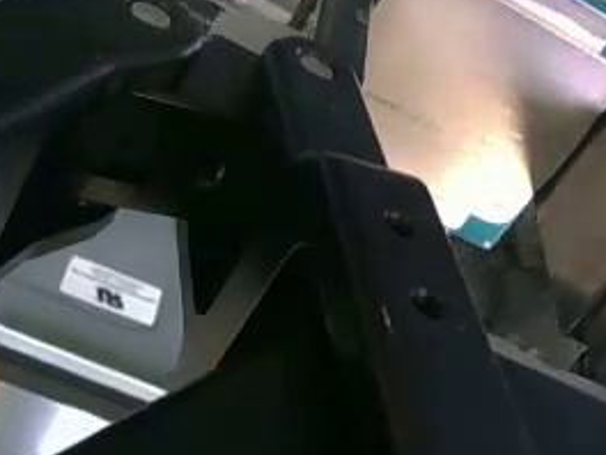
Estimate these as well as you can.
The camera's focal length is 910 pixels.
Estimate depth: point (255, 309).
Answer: Approximately 3.7in.
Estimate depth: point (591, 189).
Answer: Approximately 5.5in.
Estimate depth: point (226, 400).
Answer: Approximately 2.9in.
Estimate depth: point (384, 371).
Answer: Approximately 2.8in.
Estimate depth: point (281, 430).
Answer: Approximately 2.9in.
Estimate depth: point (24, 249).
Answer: Approximately 4.0in.
